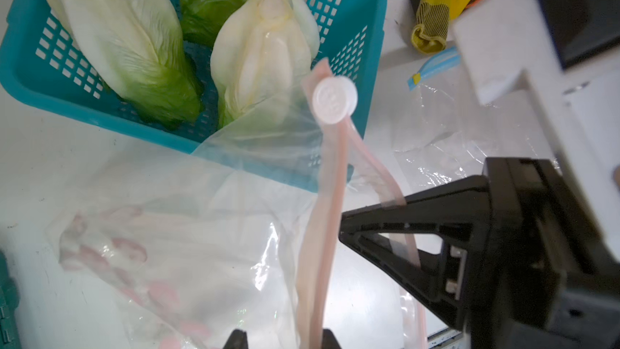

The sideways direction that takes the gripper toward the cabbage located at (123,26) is left.
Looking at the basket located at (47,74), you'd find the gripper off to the right in this shot.
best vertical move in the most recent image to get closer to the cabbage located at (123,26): up
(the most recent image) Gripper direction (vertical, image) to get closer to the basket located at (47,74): up.
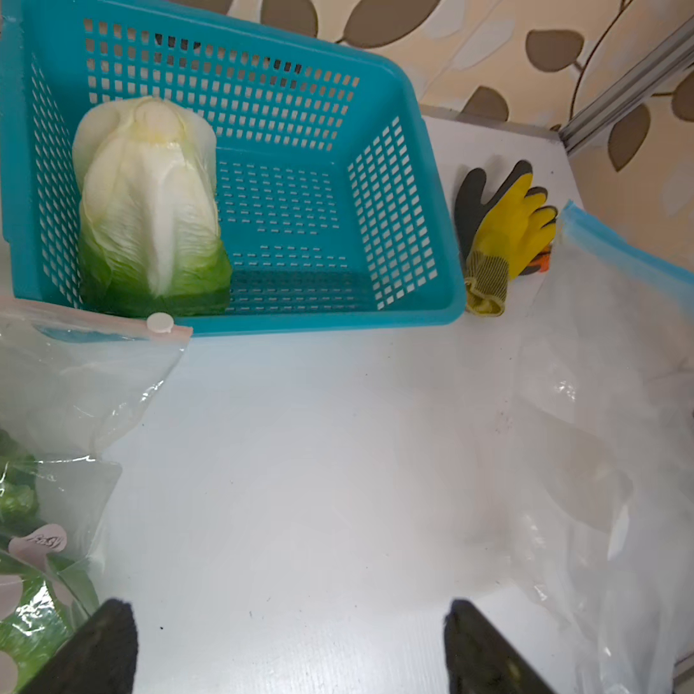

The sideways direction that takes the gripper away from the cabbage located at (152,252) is right.
